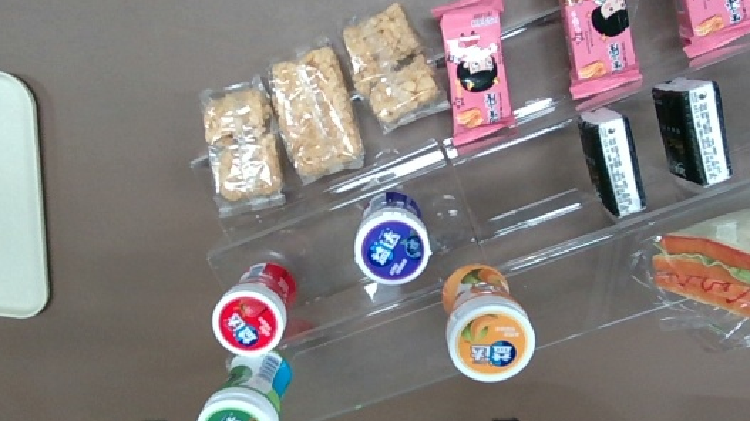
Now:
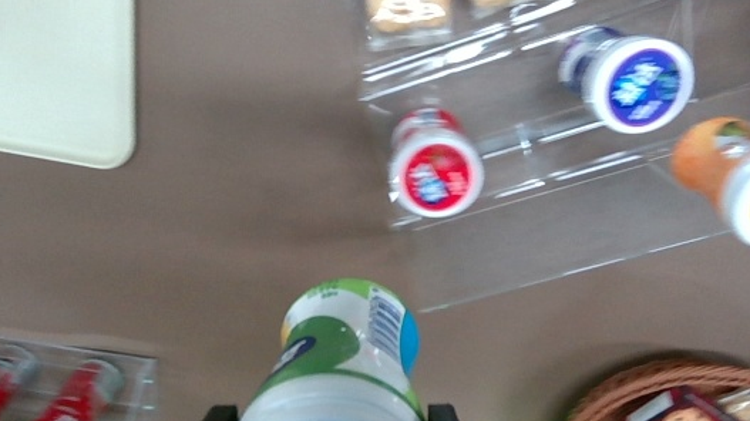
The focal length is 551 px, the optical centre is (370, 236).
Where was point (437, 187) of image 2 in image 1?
[247, 331]
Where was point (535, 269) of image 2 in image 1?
[408, 383]
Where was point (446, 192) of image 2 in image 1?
[255, 335]
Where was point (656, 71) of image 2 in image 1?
[396, 238]
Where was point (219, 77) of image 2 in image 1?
[115, 238]
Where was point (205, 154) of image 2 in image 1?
[109, 300]
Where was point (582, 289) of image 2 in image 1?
[455, 399]
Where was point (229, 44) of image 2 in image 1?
[120, 212]
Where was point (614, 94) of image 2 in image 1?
[372, 256]
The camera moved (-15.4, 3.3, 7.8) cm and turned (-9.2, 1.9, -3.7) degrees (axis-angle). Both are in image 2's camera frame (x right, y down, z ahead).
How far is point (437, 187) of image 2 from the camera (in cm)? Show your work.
Match in image 1: (247, 331)
Lens distortion: small
Without the rotation = (247, 331) rotated by (9.2, -1.9, 3.7) degrees = (226, 233)
Parallax in x = 226 - 437 = -211 px
Pixels from centre = 226 - 370 = -144 px
Depth = (focal length * move right - pixels from centre * move ahead) / parallax = (551 * (-15.4) - (-144) * 7.8) / (-211) = (-8485.4 - (-1123.2)) / (-211) = -7362.2 / (-211) = 34.9 cm
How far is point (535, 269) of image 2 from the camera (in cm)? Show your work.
Match in image 1: (408, 383)
Lens distortion: small
Without the rotation = (408, 383) rotated by (9.2, -1.9, 3.7) degrees = (382, 293)
Parallax in x = 382 - 535 = -153 px
Pixels from centre = 382 - 370 = 12 px
Depth = (focal length * move right - pixels from centre * move ahead) / parallax = (551 * (-15.4) - 12 * 7.8) / (-153) = (-8485.4 - 93.6) / (-153) = -8579 / (-153) = 56.1 cm
